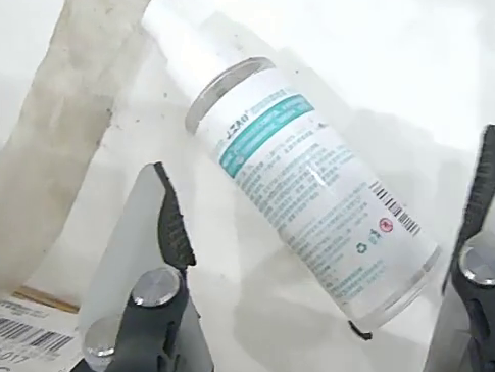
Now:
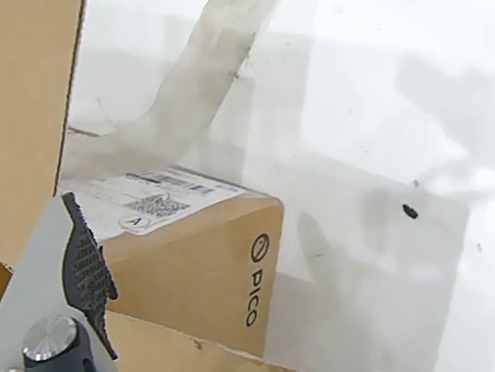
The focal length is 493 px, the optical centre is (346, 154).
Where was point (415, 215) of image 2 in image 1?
[367, 335]
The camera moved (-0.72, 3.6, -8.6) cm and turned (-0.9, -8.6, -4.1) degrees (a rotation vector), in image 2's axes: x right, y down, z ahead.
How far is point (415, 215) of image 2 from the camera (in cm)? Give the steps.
In image 1: (367, 335)
Lens distortion: small
With the camera's turn undone = (367, 335) rotated by (0.9, 8.6, 4.1) degrees = (429, 333)
Disparity in y = 333 - 215 = 118 px
Pixels from centre = 333 - 154 = 179 px
Depth = (focal length * move down - pixels from centre * move ahead) / disparity = (493 * 3.6 - 179 * (-8.6)) / 118 = (1774.8 - (-1539.4)) / 118 = 3314.2 / 118 = 28.1 cm
